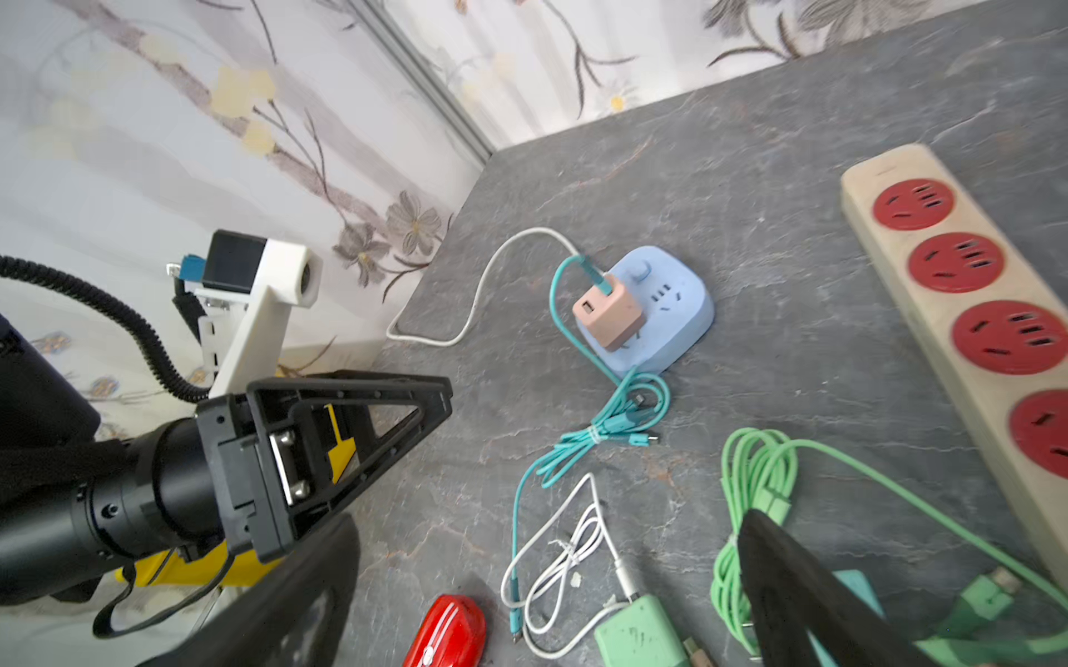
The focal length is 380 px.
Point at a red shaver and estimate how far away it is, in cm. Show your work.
Pixel: (448, 635)
Edge pixels: (419, 630), (486, 630)
Size in the image = 486 - 419 = 67 px
Physical size: about 5.0 cm
Distance = focal length * physical size / size in the image = 380 * 5.0 / 67 = 28.4 cm
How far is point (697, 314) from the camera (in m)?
0.281
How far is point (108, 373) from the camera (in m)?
0.457
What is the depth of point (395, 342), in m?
0.603
